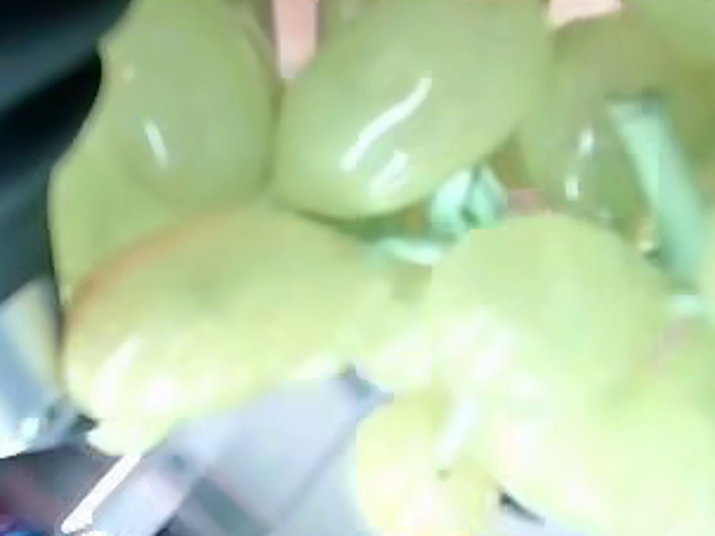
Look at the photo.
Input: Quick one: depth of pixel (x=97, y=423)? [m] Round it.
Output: 0.09 m
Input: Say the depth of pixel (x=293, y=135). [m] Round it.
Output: 0.10 m
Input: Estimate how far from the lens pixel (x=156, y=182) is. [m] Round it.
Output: 0.10 m
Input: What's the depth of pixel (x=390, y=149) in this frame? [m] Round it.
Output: 0.09 m
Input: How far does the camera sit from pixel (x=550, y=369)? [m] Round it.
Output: 0.09 m
